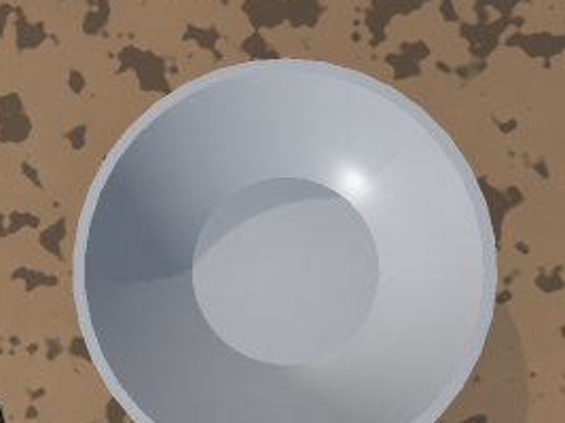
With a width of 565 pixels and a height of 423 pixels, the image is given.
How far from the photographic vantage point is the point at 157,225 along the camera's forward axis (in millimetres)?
160

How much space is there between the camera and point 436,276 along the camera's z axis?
0.15 m

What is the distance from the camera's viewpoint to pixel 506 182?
166 mm

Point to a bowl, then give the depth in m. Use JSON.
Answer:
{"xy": [284, 271], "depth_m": 0.163}

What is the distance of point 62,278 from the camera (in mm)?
172

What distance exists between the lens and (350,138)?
0.16 meters
